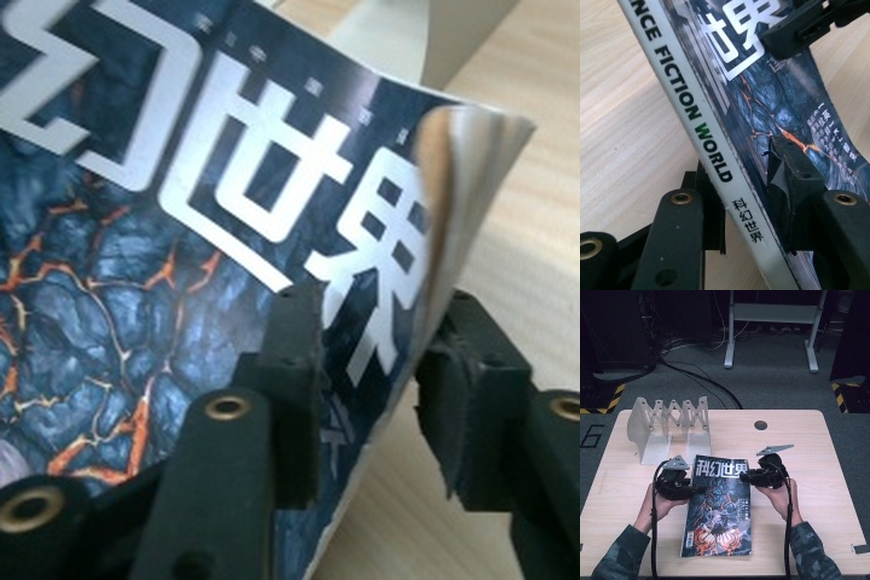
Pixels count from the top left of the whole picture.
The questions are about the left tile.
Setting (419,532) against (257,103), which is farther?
(419,532)

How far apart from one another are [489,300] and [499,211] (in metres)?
0.041

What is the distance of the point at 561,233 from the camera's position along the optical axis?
193mm

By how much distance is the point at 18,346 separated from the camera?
159 millimetres

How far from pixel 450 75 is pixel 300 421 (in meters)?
0.224

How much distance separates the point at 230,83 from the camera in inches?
5.21

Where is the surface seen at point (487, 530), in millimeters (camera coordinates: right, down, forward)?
(60, 73, 156)

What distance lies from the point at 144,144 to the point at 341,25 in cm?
20.5

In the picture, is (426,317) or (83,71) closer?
(426,317)

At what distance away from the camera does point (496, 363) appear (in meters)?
0.072

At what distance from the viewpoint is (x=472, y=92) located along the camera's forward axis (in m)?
0.241

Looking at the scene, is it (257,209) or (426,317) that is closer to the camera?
(426,317)

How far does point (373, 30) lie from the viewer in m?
0.286

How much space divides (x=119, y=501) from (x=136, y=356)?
90mm

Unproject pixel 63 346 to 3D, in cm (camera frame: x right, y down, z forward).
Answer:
(-6.5, 1.6, 15.6)

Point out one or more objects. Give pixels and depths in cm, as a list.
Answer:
- cover (112, 276): 14.9 cm

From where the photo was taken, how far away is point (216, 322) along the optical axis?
143mm

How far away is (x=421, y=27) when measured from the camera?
10.78 inches
